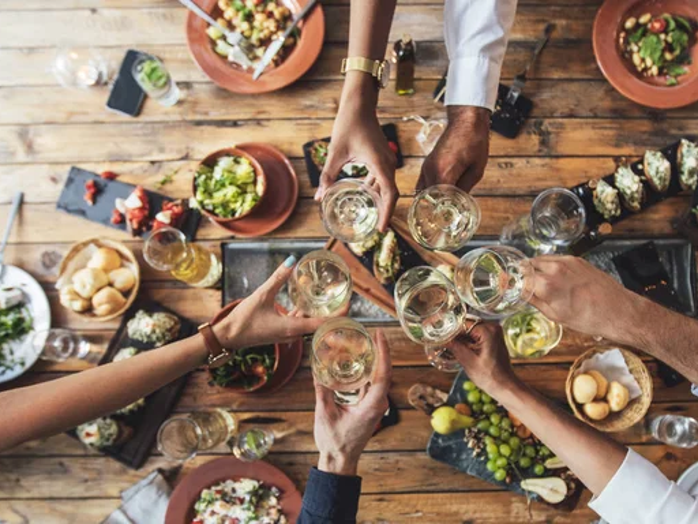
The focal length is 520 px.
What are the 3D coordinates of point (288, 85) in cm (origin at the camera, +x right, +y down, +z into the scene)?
(-28, -81, 240)

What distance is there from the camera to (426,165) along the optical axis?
6.20 feet

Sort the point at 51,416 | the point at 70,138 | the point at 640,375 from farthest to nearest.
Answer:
the point at 70,138 → the point at 640,375 → the point at 51,416

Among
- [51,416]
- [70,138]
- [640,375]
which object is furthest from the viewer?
[70,138]

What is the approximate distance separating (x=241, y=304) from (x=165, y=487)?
3.06 ft

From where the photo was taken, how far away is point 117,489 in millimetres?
2196

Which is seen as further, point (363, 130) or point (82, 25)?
point (82, 25)

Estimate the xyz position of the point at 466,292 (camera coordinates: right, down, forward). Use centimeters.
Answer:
(42, 11, 184)

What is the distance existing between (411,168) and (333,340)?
1.00m

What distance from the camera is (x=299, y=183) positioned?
2.35 metres

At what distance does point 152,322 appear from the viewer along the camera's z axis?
217 cm

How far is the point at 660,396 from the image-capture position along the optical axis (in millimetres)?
2180

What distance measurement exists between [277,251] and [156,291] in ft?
1.88

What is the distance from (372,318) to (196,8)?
1531 mm

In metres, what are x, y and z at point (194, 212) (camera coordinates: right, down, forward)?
(-0.69, -0.22, 2.33)

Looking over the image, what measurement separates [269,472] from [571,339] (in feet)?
4.48

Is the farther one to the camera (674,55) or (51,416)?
(674,55)

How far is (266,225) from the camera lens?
2.27 metres

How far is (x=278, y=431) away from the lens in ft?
7.23

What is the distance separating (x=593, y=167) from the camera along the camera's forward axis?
2.35m

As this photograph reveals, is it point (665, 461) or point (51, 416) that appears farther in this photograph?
point (665, 461)

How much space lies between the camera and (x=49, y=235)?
238 cm

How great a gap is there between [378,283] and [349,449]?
29.0 inches
